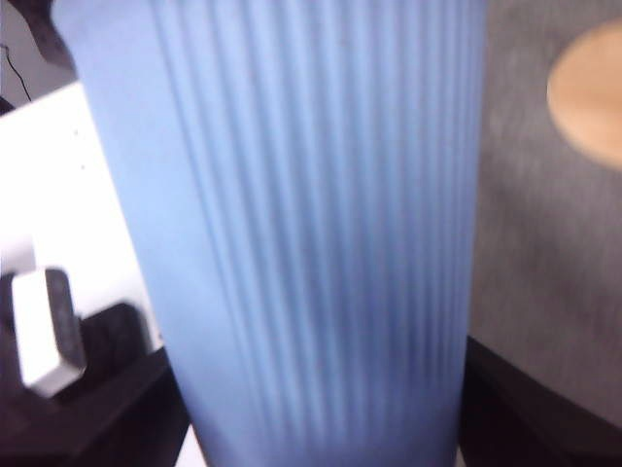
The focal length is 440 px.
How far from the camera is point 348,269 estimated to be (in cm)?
6.7

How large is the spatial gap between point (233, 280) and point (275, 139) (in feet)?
0.074

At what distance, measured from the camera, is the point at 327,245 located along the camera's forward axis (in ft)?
0.214

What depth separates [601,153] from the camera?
336mm

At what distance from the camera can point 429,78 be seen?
0.204 ft

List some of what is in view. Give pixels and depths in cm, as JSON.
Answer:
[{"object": "ribbed cup", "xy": [311, 223], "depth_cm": 6.4}]

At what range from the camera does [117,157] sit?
0.068m

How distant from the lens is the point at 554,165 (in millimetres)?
347

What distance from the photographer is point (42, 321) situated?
0.777 feet

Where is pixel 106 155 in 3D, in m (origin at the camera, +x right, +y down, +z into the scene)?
(-0.034, -0.012, 0.071)

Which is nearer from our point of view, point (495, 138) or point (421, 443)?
point (421, 443)

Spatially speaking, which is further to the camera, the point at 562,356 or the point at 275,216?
the point at 562,356

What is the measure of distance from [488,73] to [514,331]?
0.230 metres

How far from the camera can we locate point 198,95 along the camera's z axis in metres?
0.057

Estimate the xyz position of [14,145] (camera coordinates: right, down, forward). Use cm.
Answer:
(-32.3, -9.2, 46.7)

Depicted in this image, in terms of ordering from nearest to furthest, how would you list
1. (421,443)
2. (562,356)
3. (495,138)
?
(421,443)
(562,356)
(495,138)

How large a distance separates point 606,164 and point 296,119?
1.180 ft

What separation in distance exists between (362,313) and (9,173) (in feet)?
1.656
